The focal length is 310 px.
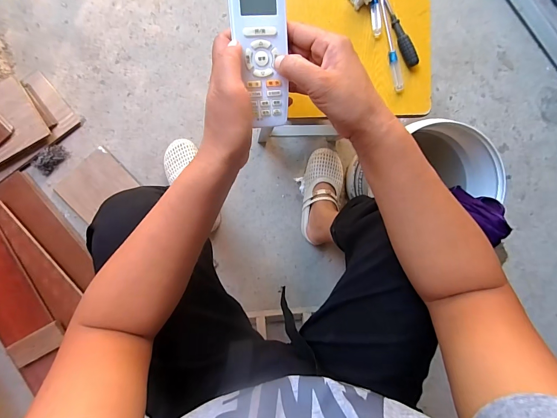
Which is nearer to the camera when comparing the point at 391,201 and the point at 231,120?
the point at 231,120

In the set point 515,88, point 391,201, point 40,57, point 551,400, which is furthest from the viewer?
point 515,88

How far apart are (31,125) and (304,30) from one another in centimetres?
79.2

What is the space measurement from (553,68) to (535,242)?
1.636 feet

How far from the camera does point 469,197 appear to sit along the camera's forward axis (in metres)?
0.680

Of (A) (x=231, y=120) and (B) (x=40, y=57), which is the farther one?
(B) (x=40, y=57)

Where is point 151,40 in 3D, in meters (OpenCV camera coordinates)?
(-0.336, -0.448, 0.766)

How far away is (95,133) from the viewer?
2.559 ft

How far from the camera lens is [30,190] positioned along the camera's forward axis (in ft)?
2.534

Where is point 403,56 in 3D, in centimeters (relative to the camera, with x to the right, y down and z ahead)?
(16.7, -20.5, 39.6)

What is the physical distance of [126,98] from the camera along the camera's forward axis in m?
0.780

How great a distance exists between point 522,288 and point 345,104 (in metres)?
1.003

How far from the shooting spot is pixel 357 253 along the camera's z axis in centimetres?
44.8

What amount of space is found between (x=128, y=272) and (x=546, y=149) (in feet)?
3.687

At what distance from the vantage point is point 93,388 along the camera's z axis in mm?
235

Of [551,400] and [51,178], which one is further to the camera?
[51,178]

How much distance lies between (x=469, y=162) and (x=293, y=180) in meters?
0.414

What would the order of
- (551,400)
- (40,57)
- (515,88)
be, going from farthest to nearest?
(515,88)
(40,57)
(551,400)

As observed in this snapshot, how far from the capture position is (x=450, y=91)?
2.767 ft

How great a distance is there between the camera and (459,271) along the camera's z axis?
0.989 feet

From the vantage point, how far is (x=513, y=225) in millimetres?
925

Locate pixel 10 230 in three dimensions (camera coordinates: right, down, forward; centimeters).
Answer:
(-67.9, 5.0, 76.2)

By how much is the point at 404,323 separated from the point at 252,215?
1.715 ft
